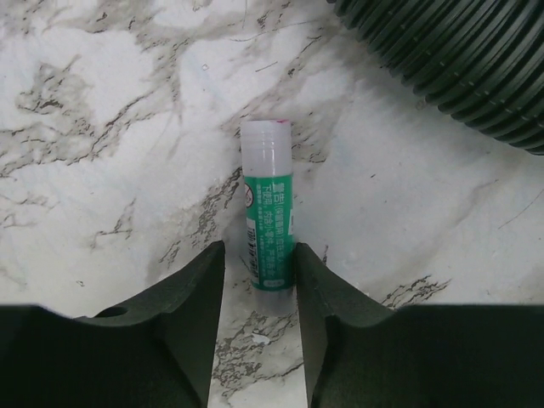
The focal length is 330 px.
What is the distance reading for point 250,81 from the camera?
0.137 meters

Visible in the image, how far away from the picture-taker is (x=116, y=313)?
7.2cm

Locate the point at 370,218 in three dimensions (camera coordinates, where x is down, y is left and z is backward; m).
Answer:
(0.005, -0.042, -0.148)

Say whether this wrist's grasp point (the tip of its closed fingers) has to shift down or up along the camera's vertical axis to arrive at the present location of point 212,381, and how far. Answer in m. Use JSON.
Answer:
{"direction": "down", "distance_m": 0.072}

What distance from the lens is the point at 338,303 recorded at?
0.081 metres

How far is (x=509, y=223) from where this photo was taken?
14.5cm

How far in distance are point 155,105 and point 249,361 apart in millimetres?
131

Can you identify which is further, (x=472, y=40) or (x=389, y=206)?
(x=389, y=206)

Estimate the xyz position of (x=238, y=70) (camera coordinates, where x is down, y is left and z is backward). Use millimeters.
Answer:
(-56, 15, -136)

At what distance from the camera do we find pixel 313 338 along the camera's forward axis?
3.28 inches

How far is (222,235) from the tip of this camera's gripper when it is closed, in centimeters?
1.9

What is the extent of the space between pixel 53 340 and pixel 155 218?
0.119 meters

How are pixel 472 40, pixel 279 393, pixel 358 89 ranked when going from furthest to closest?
pixel 279 393
pixel 358 89
pixel 472 40

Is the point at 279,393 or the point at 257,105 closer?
the point at 257,105

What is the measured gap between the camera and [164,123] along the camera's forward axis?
5.62 inches

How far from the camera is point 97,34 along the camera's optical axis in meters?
0.135

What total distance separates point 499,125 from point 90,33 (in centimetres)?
15.7

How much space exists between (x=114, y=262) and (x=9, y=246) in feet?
0.174

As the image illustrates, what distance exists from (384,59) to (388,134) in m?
0.038

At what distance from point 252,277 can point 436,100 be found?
3.82 inches

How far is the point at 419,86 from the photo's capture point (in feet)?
0.359

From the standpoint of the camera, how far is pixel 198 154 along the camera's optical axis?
0.145 m

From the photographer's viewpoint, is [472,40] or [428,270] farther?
[428,270]

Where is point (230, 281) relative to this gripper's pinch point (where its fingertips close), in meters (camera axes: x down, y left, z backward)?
(0.016, 0.014, -0.010)

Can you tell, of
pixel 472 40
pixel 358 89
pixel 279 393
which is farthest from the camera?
pixel 279 393

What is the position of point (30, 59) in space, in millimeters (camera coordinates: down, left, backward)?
(-63, 104, -139)

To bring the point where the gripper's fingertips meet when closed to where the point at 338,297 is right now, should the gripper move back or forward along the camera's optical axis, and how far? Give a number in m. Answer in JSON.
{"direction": "back", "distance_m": 0.064}
